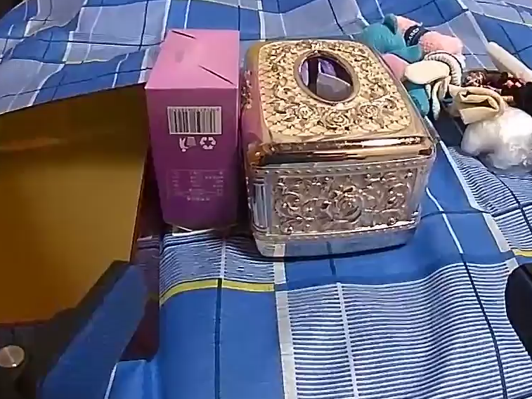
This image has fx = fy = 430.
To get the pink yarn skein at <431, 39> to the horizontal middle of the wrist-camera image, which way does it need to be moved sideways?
left

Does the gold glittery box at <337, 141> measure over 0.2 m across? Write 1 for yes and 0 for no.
0

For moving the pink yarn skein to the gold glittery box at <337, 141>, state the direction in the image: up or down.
down

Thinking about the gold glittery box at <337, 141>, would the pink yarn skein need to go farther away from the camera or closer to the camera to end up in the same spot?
closer

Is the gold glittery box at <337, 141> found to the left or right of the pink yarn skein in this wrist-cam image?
left

